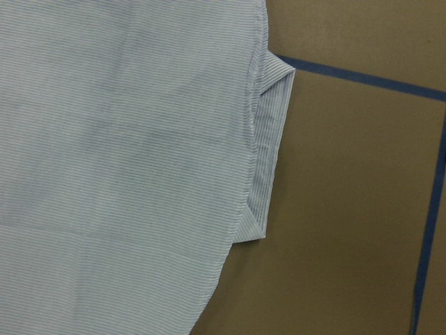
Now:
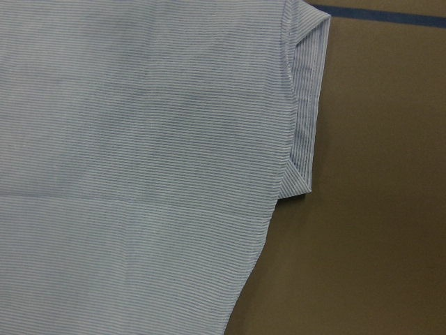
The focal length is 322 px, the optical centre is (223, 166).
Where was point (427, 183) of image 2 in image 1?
[371, 235]
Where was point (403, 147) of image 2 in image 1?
[353, 200]
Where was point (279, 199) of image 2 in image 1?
[233, 244]
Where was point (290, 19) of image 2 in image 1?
[256, 71]
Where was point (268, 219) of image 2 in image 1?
[221, 263]
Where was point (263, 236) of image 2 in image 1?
[215, 280]
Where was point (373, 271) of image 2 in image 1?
[317, 315]
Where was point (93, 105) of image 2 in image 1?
[51, 135]
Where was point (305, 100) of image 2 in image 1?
[266, 147]
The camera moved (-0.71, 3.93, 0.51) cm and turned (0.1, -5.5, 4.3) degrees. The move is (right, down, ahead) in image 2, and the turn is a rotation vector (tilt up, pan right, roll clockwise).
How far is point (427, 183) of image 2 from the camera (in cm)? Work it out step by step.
Same point in image 1: (371, 235)
Lens distortion: small
With the camera's turn undone = (371, 235) rotated by (-0.1, 5.5, -4.3) degrees = (415, 226)
Shift in y = 226 - 183 = 43 px
Pixels from centre = 226 - 166 = 60 px
Depth = (focal length * move down - pixels from centre * move ahead) / shift = (322 * 3.93 - 60 * 0.51) / 43 = (1265.46 - 30.6) / 43 = 1234.86 / 43 = 28.7 cm
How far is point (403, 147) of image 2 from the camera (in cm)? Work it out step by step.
Same point in image 1: (353, 200)
Lens distortion: small
With the camera's turn undone = (353, 200) rotated by (-0.1, 5.5, -4.3) degrees = (393, 191)
Shift in y = 191 - 147 = 44 px
Pixels from centre = 191 - 166 = 25 px
Depth = (focal length * move down - pixels from centre * move ahead) / shift = (322 * 3.93 - 25 * 0.51) / 44 = (1265.46 - 12.75) / 44 = 1252.71 / 44 = 28.5 cm
